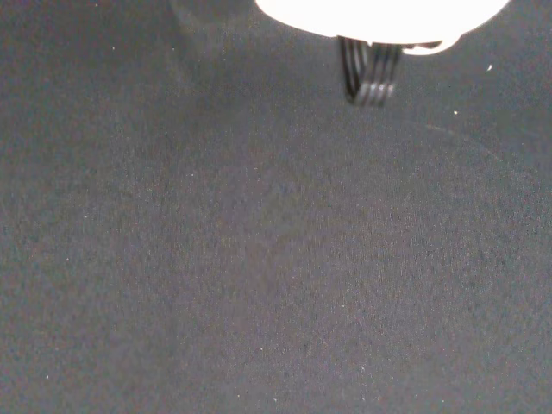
**Question:** So how far away from us is the point at column 112, row 191 in this picture?
1. 11.8 centimetres 2. 17.4 centimetres 3. 8.0 centimetres 4. 25.8 centimetres
**Answer:** 4

**Question:** So how far away from us is the point at column 248, row 36 in this picture?
1. 86.6 centimetres 2. 165.8 centimetres 3. 45.2 centimetres 4. 23.6 centimetres
**Answer:** 4

**Question:** So how far away from us is the point at column 388, row 363 in this picture?
1. 27.5 centimetres 2. 13.3 centimetres
**Answer:** 1

**Question:** So how far away from us is the point at column 264, row 109 in this picture?
1. 24.5 centimetres 2. 12.8 centimetres
**Answer:** 1

**Question:** So how far away from us is the point at column 92, row 211 in this picture?
1. 8.8 centimetres 2. 44.9 centimetres 3. 15.1 centimetres 4. 26.1 centimetres
**Answer:** 4

**Question:** So how far away from us is the point at column 266, row 168 in this picture?
1. 25.2 centimetres 2. 12.6 centimetres
**Answer:** 1

**Question:** i need the depth for the point at column 279, row 236
1. 17.5 centimetres 2. 26.0 centimetres
**Answer:** 2

**Question:** Length of the straight line joining the point at column 112, row 191 and the point at column 388, row 363?
1. 10.3 centimetres 2. 4.0 centimetres 3. 6.4 centimetres 4. 16.5 centimetres
**Answer:** 4

